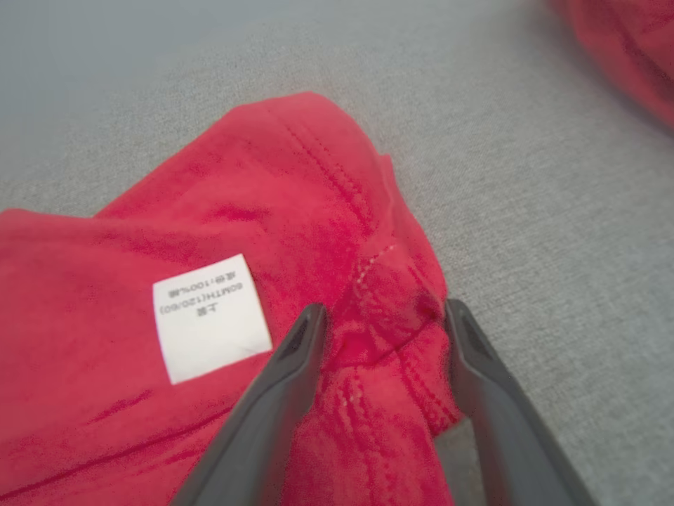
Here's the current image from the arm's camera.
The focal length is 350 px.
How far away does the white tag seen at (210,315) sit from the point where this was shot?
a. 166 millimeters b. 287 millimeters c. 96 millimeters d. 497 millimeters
c
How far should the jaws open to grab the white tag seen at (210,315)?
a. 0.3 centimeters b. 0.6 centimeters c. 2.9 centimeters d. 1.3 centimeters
c
